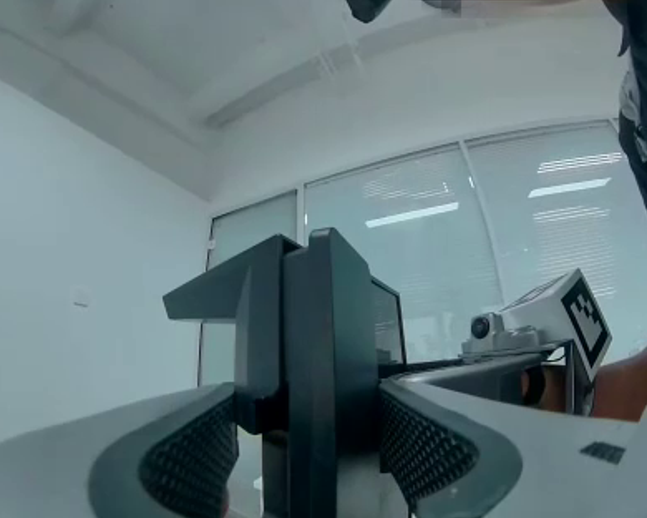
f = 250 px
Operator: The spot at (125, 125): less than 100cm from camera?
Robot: no
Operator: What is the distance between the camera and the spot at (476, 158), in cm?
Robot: 128.9cm
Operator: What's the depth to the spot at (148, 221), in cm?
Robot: 158.7cm
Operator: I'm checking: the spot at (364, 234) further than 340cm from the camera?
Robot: no
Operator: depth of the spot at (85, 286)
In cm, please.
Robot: 113.2cm
